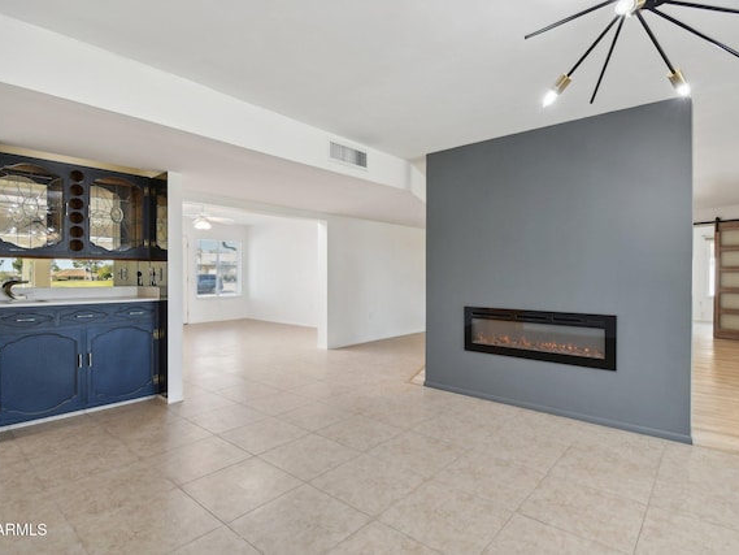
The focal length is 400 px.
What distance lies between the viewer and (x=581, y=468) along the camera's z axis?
281 centimetres

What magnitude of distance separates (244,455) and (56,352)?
2.15 metres

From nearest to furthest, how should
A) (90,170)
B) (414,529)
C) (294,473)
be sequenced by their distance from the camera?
(414,529) → (294,473) → (90,170)

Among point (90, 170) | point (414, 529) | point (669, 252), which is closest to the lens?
point (414, 529)

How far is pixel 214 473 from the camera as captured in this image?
8.95 feet

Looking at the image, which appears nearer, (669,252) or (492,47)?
(492,47)

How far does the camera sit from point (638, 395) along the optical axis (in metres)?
3.40

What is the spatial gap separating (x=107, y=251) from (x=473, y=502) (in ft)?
13.5

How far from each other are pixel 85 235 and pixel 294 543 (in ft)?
11.7

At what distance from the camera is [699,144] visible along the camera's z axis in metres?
4.40

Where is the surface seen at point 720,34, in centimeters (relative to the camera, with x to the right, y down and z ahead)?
(208, -144, 235)

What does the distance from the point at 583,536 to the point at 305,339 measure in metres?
6.59

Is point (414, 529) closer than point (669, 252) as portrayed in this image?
Yes

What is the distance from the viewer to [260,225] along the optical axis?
443 inches

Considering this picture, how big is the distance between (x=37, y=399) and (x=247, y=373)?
7.59ft

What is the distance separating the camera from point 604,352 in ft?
11.7

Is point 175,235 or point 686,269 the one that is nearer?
point 686,269

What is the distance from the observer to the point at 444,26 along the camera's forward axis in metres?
2.29

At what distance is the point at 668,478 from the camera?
2.66 metres

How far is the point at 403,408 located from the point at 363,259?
14.1 feet

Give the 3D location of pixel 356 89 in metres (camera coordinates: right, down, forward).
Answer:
(-0.10, -1.44, 3.03)

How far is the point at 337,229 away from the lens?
7425 mm

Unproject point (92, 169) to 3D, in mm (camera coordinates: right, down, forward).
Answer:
(-2778, -1083, 3974)
